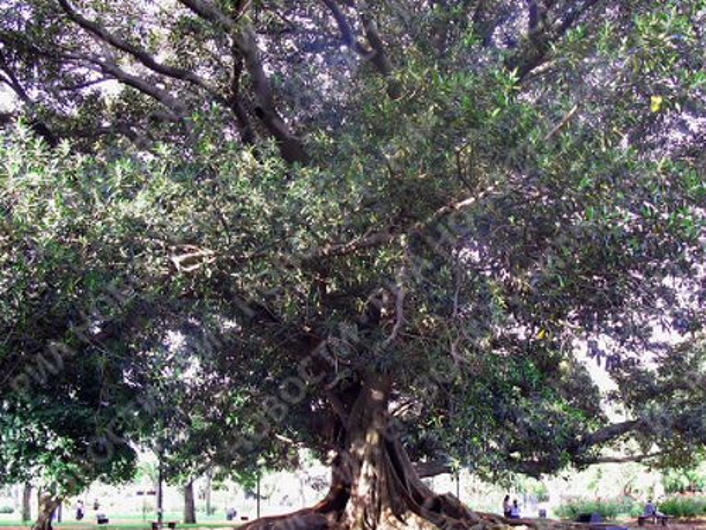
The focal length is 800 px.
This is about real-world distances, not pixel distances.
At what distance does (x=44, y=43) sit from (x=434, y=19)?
5728 mm

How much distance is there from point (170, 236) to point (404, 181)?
2589mm

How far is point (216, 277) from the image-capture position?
9.44 metres

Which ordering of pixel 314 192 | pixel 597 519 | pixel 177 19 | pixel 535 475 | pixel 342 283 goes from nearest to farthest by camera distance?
pixel 314 192 < pixel 342 283 < pixel 177 19 < pixel 535 475 < pixel 597 519

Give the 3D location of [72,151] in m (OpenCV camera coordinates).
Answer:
(-4.49, -1.81, 12.87)

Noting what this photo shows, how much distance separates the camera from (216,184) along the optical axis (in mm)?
8549

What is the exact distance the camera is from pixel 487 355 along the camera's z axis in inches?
403

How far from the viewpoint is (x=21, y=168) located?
7645 millimetres

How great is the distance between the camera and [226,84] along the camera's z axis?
1266 cm

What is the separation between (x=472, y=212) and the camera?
861 cm

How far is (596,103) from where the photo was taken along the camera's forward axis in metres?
8.23

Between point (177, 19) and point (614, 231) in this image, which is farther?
point (177, 19)

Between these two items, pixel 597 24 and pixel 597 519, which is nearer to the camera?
pixel 597 24

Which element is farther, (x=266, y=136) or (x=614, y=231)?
(x=266, y=136)

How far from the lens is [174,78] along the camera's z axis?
12584mm

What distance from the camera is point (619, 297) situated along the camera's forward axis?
29.9ft

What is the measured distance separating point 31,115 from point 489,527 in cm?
1060

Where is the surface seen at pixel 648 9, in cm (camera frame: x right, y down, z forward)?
(349, -302, 952)

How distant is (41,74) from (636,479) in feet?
122

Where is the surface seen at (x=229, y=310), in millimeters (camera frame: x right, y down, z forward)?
(-1698, 621, 11036)

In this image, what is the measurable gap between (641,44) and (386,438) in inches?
335

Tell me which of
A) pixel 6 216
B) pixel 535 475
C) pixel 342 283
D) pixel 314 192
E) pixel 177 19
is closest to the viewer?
pixel 6 216

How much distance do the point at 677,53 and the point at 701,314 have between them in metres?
3.10
